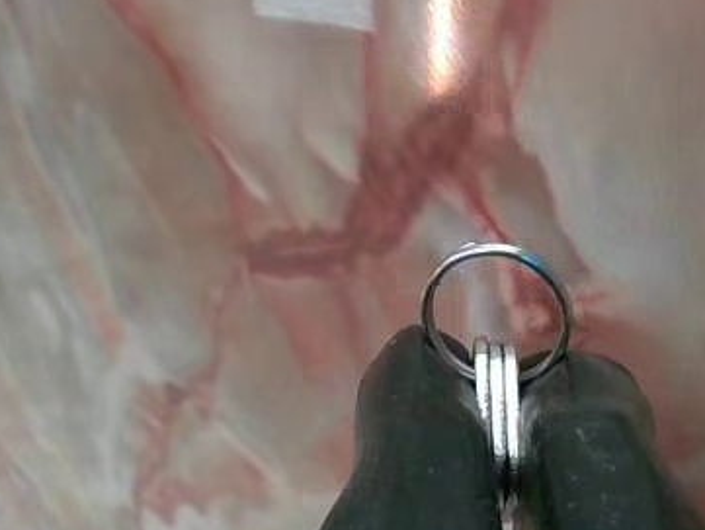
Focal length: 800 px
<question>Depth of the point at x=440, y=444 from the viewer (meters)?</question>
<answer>Approximately 0.072 m.</answer>
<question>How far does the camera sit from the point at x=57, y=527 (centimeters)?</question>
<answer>Approximately 45.7 cm.</answer>
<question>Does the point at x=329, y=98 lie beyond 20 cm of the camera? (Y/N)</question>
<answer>N.</answer>
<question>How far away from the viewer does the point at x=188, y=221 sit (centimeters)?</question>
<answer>Approximately 21.6 cm.</answer>
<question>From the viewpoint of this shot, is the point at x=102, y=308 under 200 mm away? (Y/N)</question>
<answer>N.</answer>
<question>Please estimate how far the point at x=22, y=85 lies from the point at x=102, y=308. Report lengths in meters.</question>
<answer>Approximately 0.075 m.</answer>
